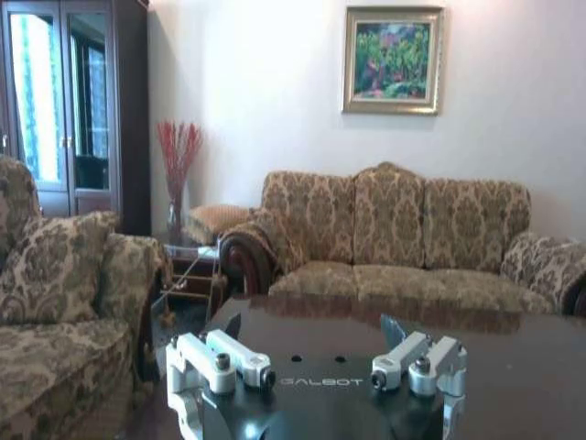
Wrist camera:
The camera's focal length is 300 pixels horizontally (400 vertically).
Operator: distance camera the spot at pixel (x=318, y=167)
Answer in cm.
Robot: 269.8 cm
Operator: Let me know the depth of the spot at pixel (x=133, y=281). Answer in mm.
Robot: 1324 mm
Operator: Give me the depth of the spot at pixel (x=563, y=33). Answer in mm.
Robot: 2393 mm
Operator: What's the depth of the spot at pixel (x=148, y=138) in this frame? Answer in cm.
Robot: 282.2 cm
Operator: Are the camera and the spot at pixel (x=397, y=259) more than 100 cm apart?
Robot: Yes
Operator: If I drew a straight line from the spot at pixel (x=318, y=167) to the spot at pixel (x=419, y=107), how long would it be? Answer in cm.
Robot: 94.7 cm
